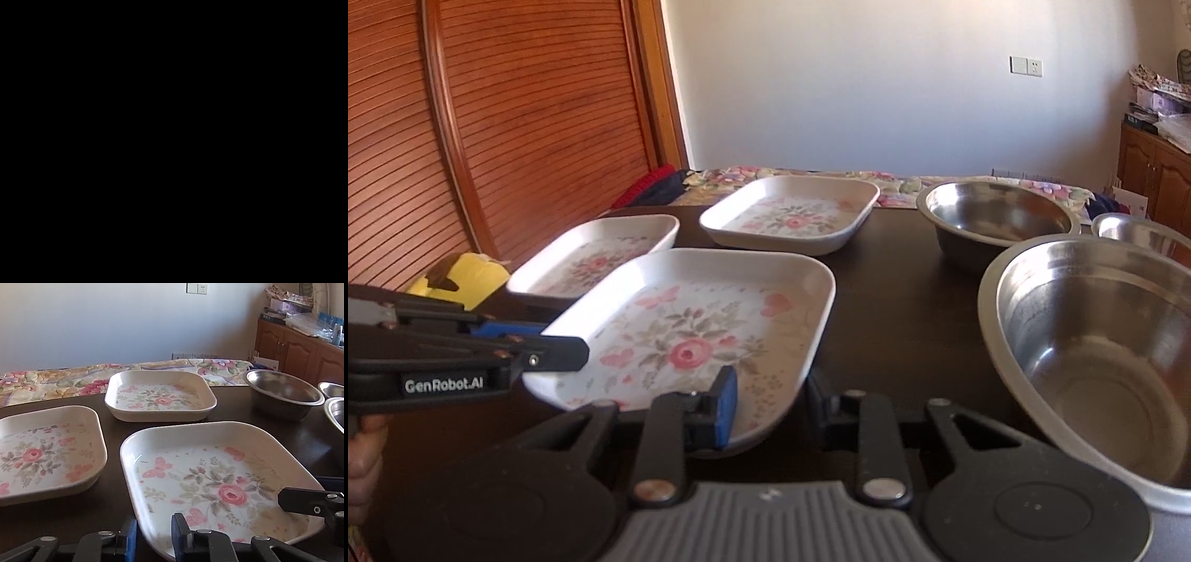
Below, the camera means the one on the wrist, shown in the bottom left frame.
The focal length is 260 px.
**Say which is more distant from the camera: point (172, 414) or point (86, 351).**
point (86, 351)

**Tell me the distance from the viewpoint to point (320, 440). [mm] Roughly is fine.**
324

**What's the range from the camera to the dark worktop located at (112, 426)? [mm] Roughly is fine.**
317

